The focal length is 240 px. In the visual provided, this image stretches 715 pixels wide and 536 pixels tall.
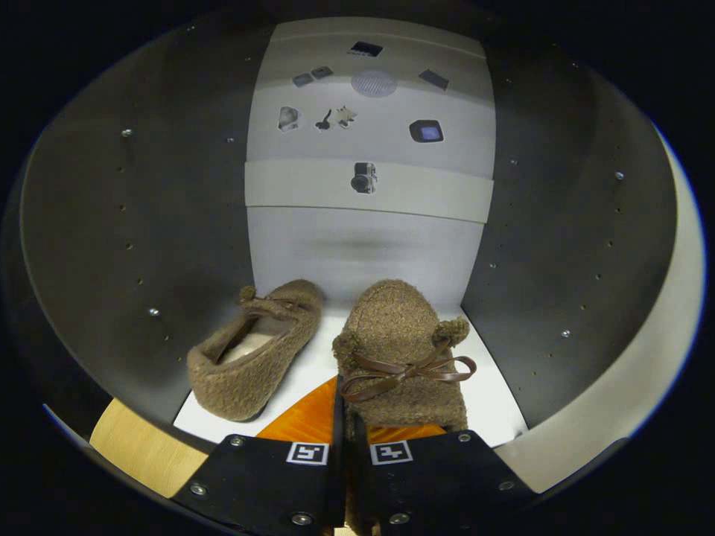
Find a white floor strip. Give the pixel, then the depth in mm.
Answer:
[497,403], 187 mm

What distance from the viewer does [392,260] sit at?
34.5cm

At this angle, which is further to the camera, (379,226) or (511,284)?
(379,226)

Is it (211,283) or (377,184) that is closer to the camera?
(211,283)

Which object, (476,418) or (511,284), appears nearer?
(476,418)

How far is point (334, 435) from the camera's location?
7.2cm

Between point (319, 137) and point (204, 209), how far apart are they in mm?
179

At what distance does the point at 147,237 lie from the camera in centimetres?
14.1

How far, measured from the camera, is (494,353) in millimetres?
258

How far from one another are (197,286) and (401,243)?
26.4cm

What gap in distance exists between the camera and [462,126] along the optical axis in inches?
10.38

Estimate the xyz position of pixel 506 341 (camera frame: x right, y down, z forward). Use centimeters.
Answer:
(17.7, 9.7, 23.9)

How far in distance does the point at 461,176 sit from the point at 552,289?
8.10 inches

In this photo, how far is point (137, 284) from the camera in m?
0.13

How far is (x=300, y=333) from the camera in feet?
0.76

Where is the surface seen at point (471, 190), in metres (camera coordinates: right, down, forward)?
(0.159, -0.124, 0.298)

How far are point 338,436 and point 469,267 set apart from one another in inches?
13.42

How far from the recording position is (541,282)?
191mm
